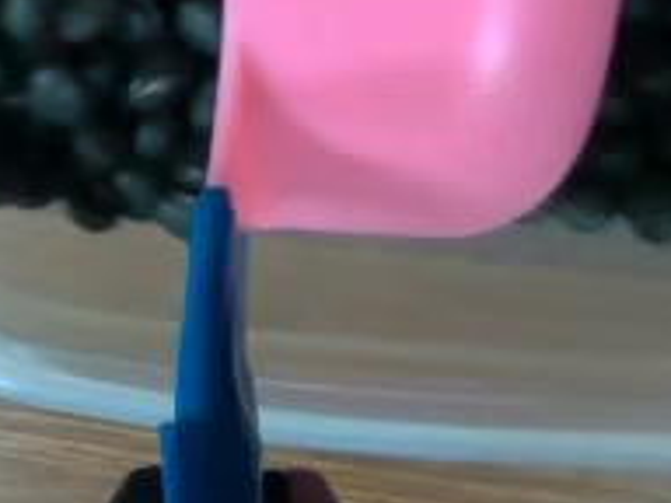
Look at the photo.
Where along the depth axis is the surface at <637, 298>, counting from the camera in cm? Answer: Around 20.4 cm.
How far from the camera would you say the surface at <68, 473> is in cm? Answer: Around 22.7 cm.
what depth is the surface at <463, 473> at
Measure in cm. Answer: Around 22.0 cm.
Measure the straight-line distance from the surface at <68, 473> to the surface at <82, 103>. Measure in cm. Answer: Around 10.5 cm.
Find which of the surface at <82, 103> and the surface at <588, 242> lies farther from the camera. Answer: The surface at <588, 242>.
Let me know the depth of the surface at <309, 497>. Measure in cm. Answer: Around 8.9 cm.
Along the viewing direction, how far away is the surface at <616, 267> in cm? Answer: Around 20.2 cm.
